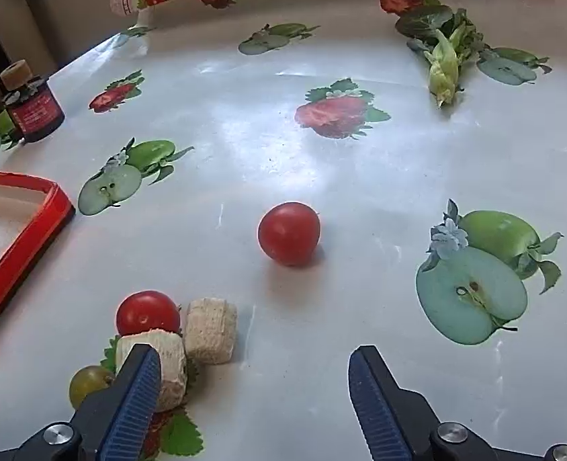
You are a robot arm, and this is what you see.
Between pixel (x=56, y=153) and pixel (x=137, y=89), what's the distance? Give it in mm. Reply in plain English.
That's roughly 118 mm.

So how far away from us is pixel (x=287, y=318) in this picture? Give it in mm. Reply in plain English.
About 203 mm.

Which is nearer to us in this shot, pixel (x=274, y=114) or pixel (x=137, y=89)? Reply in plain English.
Closer: pixel (x=274, y=114)

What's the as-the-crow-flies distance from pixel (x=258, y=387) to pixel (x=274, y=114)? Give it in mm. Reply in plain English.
Straight line: 224 mm.

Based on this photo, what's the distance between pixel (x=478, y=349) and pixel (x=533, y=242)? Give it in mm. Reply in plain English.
Roughly 77 mm in a straight line.

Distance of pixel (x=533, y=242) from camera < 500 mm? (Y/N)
Y

